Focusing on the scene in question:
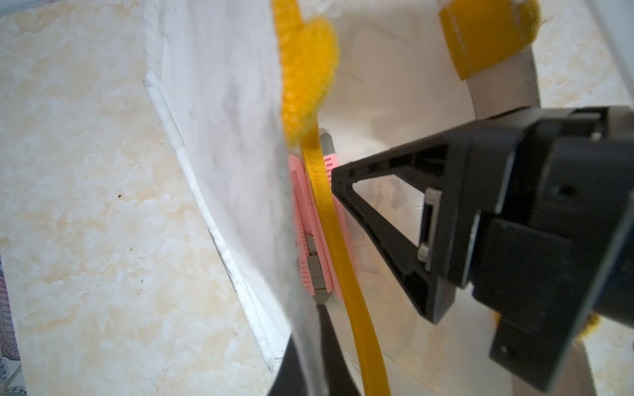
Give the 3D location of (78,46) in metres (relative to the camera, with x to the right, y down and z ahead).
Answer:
(-0.289, -0.169, 0.272)

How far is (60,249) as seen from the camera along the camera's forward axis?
0.272m

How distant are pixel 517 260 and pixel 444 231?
2.1 centimetres

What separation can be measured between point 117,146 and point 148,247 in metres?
0.121

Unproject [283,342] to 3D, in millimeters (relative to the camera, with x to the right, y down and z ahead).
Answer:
(-37, 167, 265)

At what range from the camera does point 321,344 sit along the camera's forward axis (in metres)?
0.073

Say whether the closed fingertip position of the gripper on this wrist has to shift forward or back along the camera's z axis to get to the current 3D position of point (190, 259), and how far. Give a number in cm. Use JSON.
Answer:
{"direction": "forward", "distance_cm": 17.4}

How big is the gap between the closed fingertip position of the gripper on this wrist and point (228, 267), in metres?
0.204

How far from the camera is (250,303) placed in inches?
10.52

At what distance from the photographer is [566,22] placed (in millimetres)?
261

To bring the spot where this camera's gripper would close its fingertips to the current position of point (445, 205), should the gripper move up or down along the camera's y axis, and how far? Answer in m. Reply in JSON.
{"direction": "up", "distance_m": 0.046}

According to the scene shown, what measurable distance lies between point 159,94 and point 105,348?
299mm

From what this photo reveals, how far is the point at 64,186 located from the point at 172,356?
236mm

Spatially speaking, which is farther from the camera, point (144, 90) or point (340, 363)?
point (144, 90)

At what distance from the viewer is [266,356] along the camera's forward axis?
0.877 ft

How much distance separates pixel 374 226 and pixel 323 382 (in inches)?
3.27

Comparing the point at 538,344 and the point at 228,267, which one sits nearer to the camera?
the point at 538,344

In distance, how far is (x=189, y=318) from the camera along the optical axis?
0.269 metres

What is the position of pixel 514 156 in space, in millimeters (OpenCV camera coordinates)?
(60, -10, 66)

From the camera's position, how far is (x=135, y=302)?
27.0 centimetres

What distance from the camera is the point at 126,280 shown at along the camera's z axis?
0.888 ft

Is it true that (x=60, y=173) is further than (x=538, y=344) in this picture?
Yes

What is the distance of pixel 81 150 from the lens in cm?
27.2

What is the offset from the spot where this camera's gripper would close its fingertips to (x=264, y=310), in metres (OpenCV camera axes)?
(-0.059, 0.080, 0.170)

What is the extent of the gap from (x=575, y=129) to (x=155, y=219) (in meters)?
0.341
